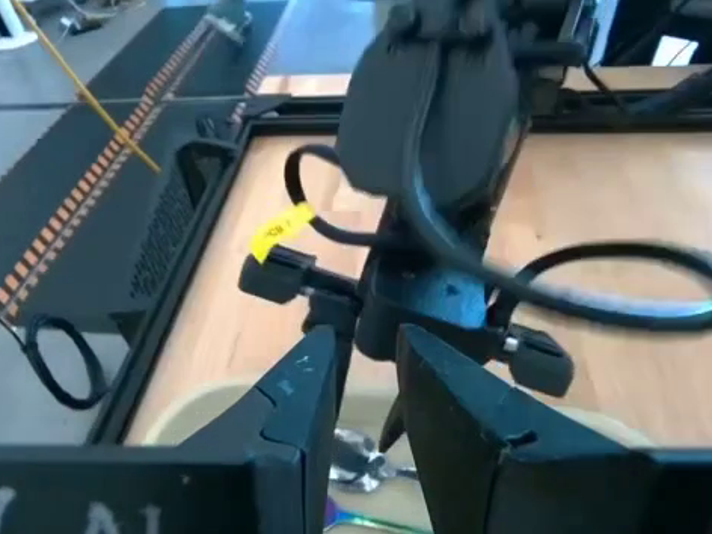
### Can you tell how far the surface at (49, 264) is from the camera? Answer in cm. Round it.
169 cm

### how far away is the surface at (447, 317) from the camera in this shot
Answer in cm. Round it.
21 cm

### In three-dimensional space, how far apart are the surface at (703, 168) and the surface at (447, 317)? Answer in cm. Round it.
51 cm

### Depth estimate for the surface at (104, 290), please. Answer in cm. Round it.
159 cm

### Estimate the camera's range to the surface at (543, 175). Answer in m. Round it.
0.56 m

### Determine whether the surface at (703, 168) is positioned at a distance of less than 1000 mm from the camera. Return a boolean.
true

